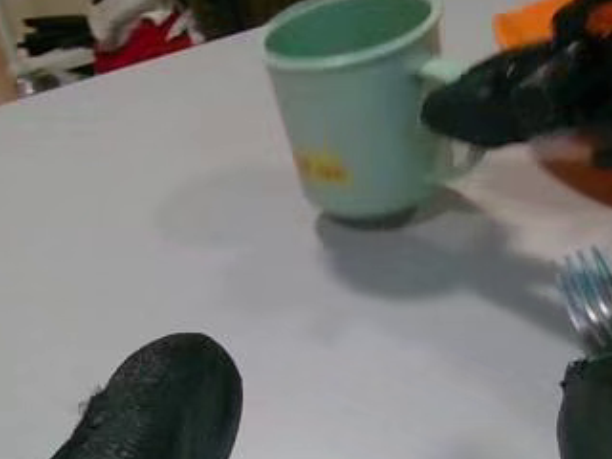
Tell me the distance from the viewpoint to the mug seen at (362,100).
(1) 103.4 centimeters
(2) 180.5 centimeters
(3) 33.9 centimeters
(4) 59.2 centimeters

3

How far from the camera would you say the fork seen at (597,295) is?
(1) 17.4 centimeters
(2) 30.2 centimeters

2

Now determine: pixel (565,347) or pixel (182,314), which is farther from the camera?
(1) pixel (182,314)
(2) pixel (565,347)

1

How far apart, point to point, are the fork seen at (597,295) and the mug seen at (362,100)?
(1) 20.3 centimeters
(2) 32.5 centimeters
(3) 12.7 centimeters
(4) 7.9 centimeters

3

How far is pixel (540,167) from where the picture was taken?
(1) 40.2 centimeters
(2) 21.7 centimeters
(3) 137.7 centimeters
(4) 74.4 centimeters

1

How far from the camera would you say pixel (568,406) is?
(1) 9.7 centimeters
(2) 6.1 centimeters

1

